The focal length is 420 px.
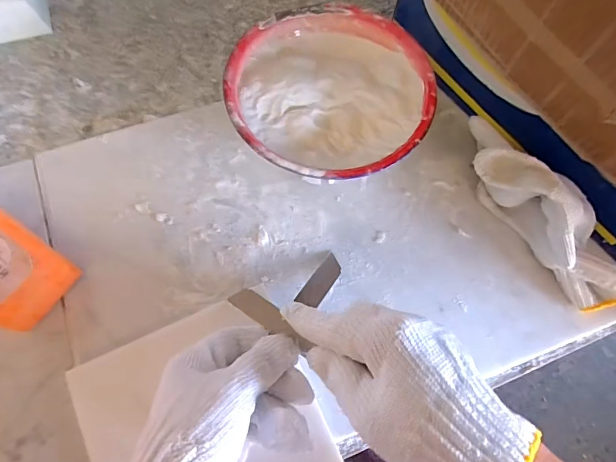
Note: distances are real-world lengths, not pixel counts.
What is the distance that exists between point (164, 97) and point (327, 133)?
16.8 cm

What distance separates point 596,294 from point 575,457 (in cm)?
100.2

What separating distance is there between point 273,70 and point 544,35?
7.98 inches

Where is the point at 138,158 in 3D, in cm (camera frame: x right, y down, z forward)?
(-14.6, -6.2, 36.2)

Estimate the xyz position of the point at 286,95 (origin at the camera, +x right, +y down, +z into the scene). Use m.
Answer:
(-0.017, -0.111, 0.343)

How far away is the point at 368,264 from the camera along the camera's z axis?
339 mm

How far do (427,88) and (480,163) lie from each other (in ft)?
0.28

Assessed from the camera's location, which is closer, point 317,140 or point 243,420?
point 243,420

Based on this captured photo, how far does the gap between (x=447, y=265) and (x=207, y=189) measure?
0.693ft

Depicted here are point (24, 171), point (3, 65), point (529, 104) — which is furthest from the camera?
point (3, 65)

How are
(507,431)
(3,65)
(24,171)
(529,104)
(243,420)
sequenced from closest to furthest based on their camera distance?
(507,431), (243,420), (529,104), (24,171), (3,65)

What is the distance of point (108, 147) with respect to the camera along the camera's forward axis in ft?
1.20

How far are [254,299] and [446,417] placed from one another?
146 millimetres

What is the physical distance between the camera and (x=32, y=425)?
0.29m

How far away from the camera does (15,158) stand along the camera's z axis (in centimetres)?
36.9

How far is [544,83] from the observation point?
11.54 inches

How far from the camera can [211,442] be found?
0.20m

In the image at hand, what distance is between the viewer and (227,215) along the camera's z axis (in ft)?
1.14

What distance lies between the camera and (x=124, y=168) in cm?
35.8

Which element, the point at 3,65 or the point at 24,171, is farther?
the point at 3,65

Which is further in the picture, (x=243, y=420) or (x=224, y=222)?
(x=224, y=222)

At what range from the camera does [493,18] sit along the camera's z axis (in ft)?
0.99

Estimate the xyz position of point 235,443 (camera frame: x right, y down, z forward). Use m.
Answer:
(-0.038, 0.113, 0.218)
